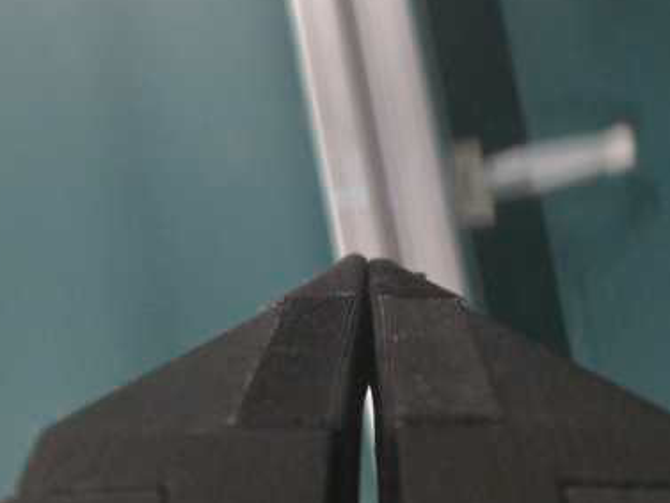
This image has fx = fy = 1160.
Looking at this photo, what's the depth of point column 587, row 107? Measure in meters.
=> Approximately 0.330m.
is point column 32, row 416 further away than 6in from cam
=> Yes.
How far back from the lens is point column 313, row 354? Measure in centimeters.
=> Approximately 11.1cm.
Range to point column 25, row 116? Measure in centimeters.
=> Approximately 36.2cm.
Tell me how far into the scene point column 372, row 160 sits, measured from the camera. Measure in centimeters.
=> Approximately 29.3cm.
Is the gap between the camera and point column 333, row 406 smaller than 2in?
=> No.
